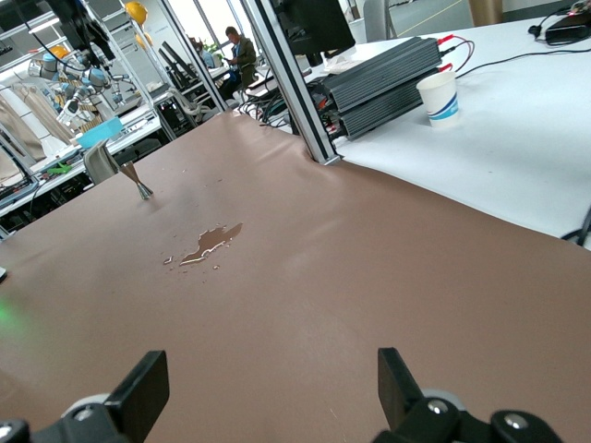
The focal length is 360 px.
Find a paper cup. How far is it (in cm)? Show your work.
Position in the image: (440, 96)
Endpoints: (433, 74), (453, 125)
Apparent span = sqrt((453 - 433)^2 + (125 - 74)^2) = 55 px
Real span ≈ 10.2 cm
Distance from the camera = focal length * real span / apparent span = 360 * 10.2 / 55 = 66.8 cm
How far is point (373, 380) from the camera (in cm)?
32.2
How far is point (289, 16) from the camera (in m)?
1.12
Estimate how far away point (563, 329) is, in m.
0.29
